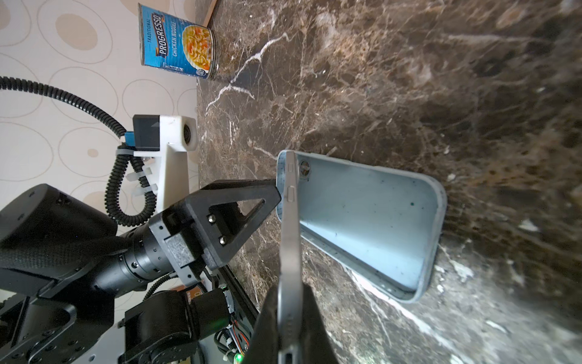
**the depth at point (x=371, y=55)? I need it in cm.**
Roughly 13.8 cm from the viewpoint.

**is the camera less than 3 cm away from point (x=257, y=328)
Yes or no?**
No.

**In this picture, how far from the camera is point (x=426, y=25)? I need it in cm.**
That's 11.2 cm.

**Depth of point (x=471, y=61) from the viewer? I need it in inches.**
Close to 3.9 in.

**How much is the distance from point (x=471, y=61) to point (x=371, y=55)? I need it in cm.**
I'd say 5.7 cm.

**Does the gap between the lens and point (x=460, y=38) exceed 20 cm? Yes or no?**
No.

